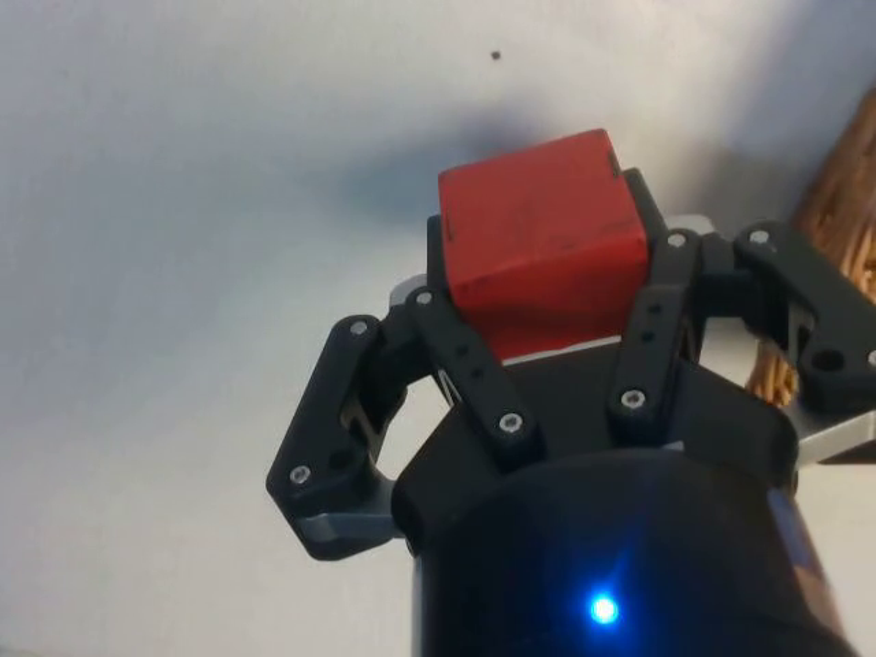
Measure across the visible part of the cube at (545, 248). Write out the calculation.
Actual size: about 4.3 cm
Opposite edges: (446, 274), (642, 223)
Size in pixels = sqrt((642 - 446)^2 + (274 - 223)^2) = 203 px
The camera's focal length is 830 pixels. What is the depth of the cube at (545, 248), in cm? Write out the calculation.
Depth = focal length * actual size / size in pixels = 830 * 4.3 / 203 = 17.6 cm
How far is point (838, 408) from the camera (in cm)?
14.4
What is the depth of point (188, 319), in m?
0.318
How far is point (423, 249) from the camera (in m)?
0.303
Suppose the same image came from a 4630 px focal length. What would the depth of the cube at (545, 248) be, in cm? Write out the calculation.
Depth = focal length * actual size / size in pixels = 4630 * 4.3 / 203 = 98.1 cm
